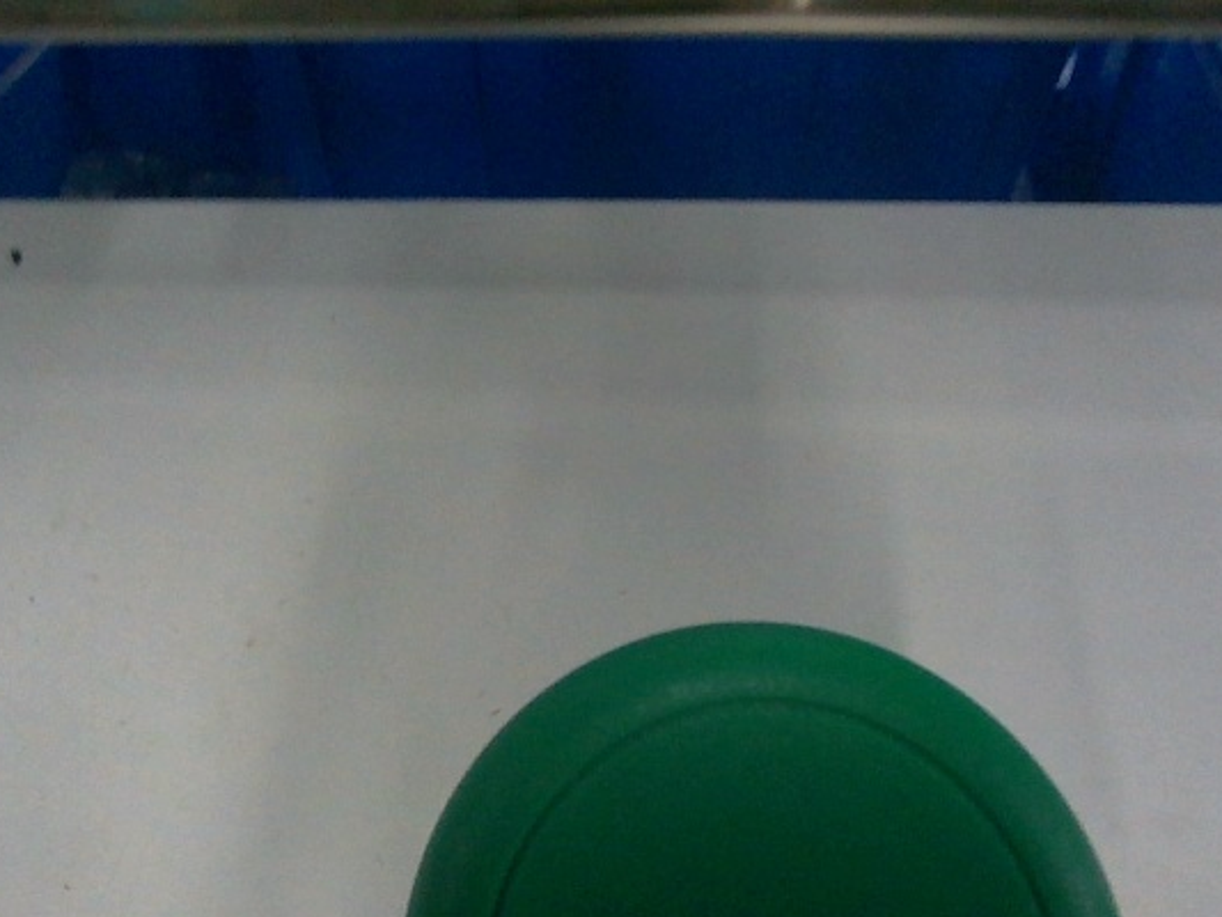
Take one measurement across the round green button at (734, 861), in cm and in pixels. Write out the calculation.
Physical size: about 4.8 cm
Opposite edges: (425, 861), (1094, 861)
Size in pixels = 1094 - 425 = 669 px
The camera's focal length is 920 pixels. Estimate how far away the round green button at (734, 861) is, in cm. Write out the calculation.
Depth = focal length * physical size / size in pixels = 920 * 4.8 / 669 = 6.6 cm
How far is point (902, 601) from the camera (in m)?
0.216
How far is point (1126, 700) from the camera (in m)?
0.203
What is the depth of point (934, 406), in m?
0.241
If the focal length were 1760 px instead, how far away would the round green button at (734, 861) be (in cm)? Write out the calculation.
Depth = focal length * physical size / size in pixels = 1760 * 4.8 / 669 = 12.6 cm
